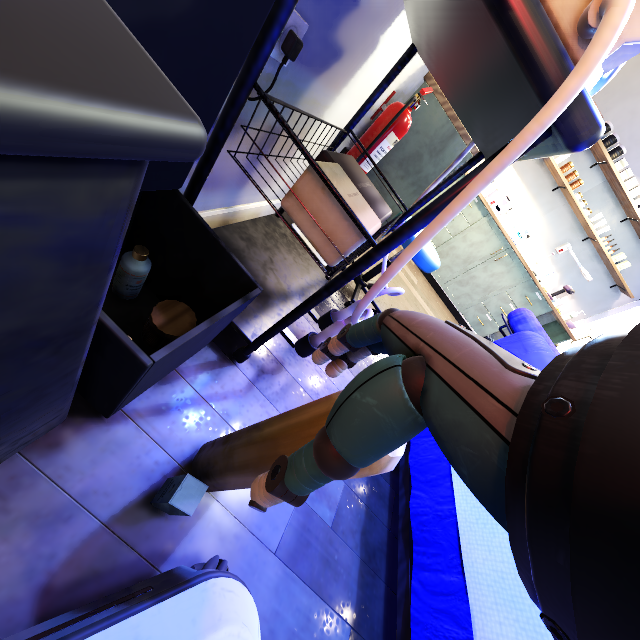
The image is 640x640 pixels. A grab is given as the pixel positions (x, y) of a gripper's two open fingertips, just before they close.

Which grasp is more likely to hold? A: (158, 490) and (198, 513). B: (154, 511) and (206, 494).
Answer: A

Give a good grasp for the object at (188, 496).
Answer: [[184, 471], [187, 517]]

